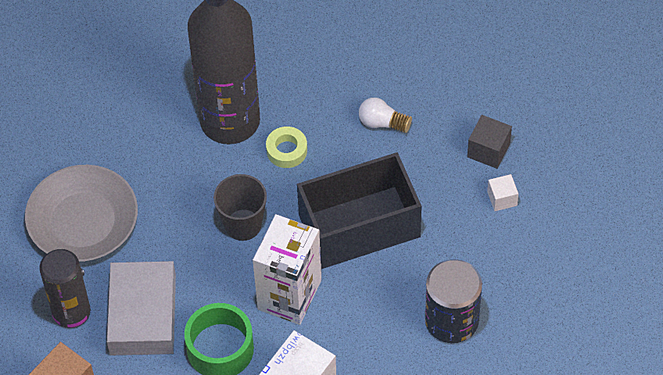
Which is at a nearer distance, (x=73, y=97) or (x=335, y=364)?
(x=335, y=364)

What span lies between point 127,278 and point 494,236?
51.5 centimetres

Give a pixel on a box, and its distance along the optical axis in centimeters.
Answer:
[141,308], 283.6 centimeters

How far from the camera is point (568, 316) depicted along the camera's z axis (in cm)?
286.4

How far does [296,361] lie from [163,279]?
0.23 metres

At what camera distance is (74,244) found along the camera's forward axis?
293.3cm

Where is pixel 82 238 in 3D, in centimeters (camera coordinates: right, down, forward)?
(-34.9, 7.2, 293.7)

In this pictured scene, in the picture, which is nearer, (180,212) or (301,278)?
(301,278)

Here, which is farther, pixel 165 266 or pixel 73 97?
pixel 73 97

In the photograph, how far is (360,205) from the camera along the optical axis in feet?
9.71

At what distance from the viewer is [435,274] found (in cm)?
277.6

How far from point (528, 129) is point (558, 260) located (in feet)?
0.72

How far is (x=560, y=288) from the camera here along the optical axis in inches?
113.65

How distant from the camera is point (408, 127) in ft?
9.87

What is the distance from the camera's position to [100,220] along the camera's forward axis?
295.2 cm

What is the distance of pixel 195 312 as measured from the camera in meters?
2.82

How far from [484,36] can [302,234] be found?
0.52 metres

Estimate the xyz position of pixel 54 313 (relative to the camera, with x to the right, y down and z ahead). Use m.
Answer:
(-0.376, 0.171, 2.843)
